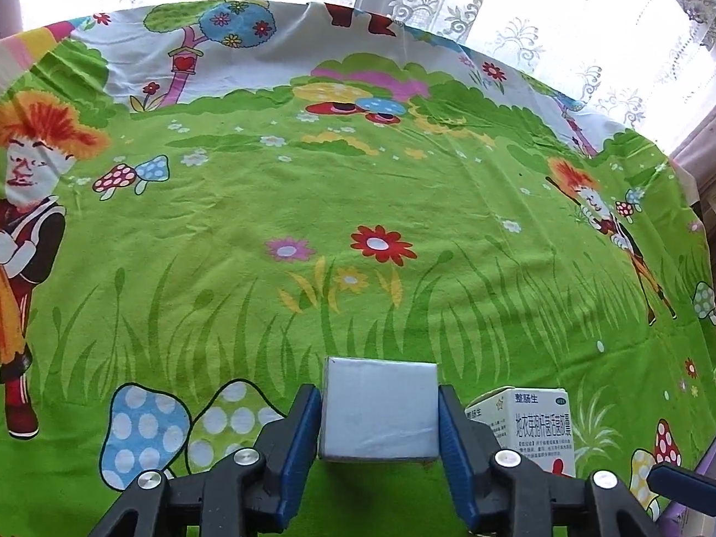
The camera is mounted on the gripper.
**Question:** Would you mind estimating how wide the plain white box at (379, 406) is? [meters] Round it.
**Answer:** 0.04

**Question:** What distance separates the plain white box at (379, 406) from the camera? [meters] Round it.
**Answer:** 0.11

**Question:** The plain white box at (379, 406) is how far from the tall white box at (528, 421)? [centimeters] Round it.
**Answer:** 7

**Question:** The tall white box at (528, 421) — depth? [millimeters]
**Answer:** 134

